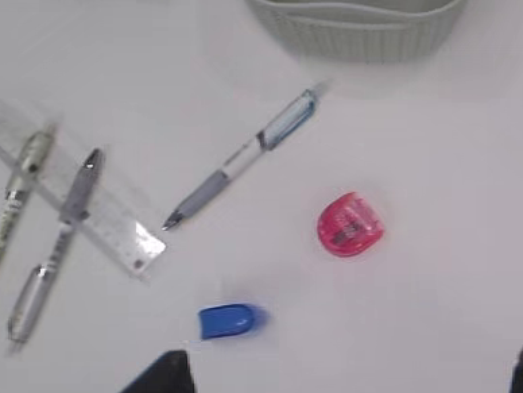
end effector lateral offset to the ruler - 0.23 metres to the left
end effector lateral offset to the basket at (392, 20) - 0.03 metres to the right
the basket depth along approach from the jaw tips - 0.30 metres
